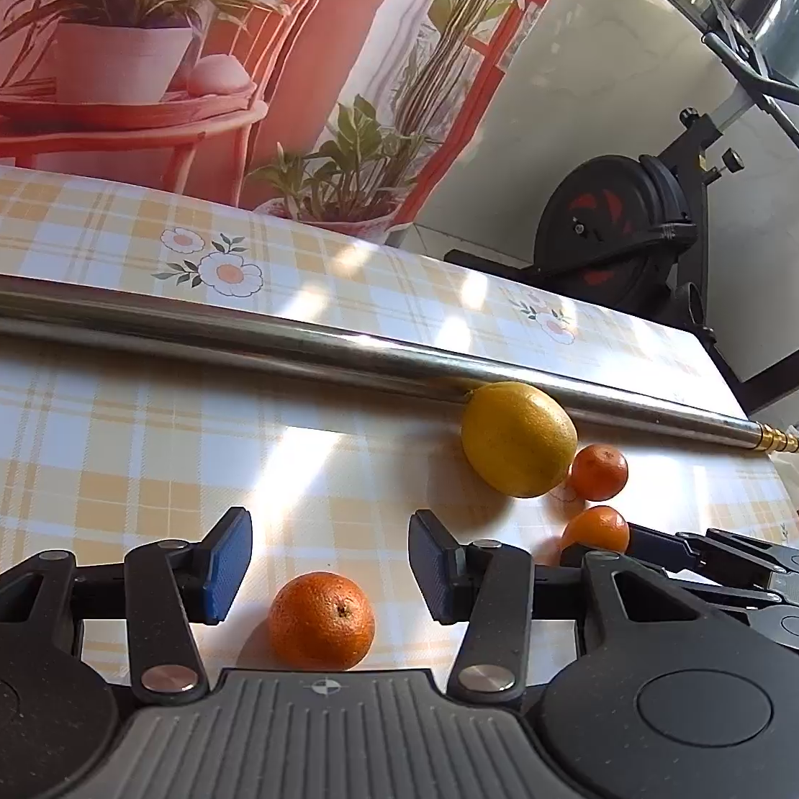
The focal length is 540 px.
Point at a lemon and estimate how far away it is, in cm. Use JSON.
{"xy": [519, 440], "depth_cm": 24.4}
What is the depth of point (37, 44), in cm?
33.8
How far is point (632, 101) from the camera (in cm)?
117.4
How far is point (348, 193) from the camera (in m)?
0.828
